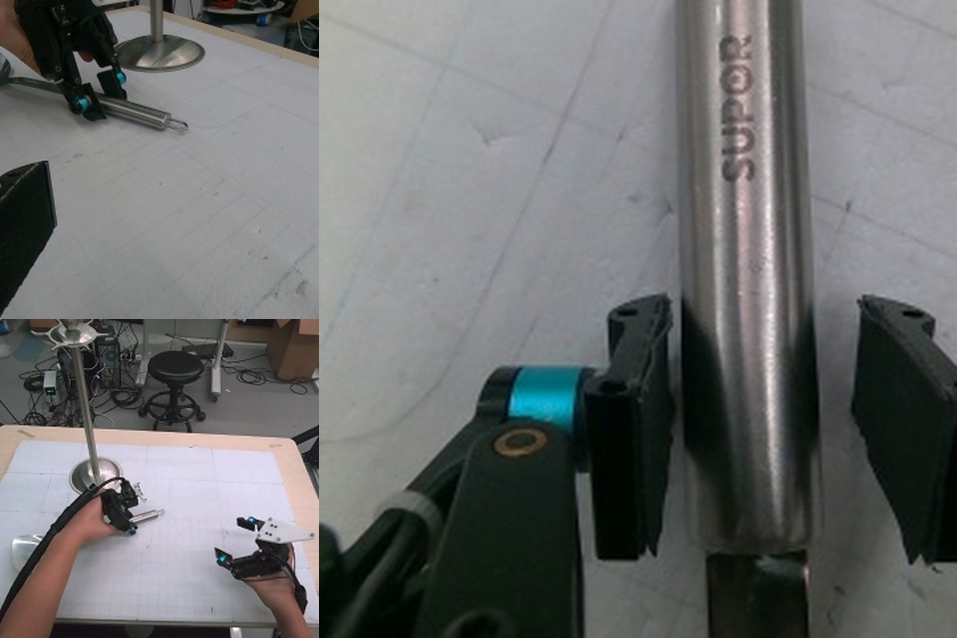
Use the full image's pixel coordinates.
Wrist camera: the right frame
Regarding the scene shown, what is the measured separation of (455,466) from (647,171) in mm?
64

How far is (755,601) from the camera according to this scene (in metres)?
0.078

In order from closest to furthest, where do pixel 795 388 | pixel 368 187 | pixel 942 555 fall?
pixel 942 555 → pixel 795 388 → pixel 368 187

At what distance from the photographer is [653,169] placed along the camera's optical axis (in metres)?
0.111

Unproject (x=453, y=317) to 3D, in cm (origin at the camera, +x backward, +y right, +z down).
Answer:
(-11.4, -3.4, 0.0)

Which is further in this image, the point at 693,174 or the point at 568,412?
the point at 693,174

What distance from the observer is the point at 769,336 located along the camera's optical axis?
0.091 m

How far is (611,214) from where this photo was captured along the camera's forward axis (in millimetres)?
111

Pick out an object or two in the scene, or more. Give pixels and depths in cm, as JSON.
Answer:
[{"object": "handle", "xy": [744, 196], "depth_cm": 9.4}]

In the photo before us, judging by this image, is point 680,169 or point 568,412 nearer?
point 568,412

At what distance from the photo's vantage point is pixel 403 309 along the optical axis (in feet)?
0.379

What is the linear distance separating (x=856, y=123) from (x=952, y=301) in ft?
0.126

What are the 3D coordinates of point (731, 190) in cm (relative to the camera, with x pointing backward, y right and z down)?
(-9.4, 1.5, -2.1)

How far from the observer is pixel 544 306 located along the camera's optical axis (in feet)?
0.368

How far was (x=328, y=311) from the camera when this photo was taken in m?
0.117

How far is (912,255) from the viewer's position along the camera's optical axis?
0.104 meters

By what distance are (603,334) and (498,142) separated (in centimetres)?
4.2

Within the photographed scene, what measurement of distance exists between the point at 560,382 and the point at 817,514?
0.041 m
